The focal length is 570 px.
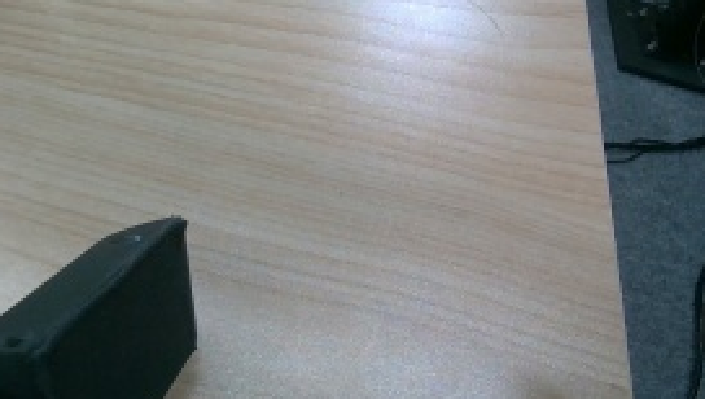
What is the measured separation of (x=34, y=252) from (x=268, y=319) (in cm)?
4.6

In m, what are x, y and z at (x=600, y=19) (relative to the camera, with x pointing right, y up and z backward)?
(0.593, 0.432, -1.301)

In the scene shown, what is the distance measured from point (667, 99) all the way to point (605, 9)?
30.5 cm

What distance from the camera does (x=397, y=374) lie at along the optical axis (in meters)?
0.11

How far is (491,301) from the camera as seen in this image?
0.390 ft

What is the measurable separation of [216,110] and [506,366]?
0.290 ft

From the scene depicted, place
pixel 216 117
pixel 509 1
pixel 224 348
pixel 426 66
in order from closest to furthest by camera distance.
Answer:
pixel 224 348, pixel 216 117, pixel 426 66, pixel 509 1

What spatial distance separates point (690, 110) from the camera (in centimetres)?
116.2

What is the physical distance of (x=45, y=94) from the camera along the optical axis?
5.25 inches

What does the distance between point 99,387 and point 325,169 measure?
0.252ft

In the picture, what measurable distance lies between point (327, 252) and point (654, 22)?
1449 mm

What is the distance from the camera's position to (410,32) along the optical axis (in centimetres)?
16.7

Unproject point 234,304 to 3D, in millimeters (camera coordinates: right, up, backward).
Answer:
(-22, -20, -111)

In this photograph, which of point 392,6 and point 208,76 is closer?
point 208,76

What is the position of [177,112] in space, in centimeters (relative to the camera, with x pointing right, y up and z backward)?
(-4.1, 2.0, -13.6)

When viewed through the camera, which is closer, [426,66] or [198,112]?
[198,112]

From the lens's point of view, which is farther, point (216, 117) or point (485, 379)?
point (216, 117)

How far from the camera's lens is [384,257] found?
0.12 meters

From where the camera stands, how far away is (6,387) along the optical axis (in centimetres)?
5.7

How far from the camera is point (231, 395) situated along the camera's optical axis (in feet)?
0.33

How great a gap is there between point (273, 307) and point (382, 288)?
0.02 m

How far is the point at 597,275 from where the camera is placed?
0.415 ft

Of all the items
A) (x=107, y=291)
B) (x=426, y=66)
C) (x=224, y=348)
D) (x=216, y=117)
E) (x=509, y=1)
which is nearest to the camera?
(x=107, y=291)
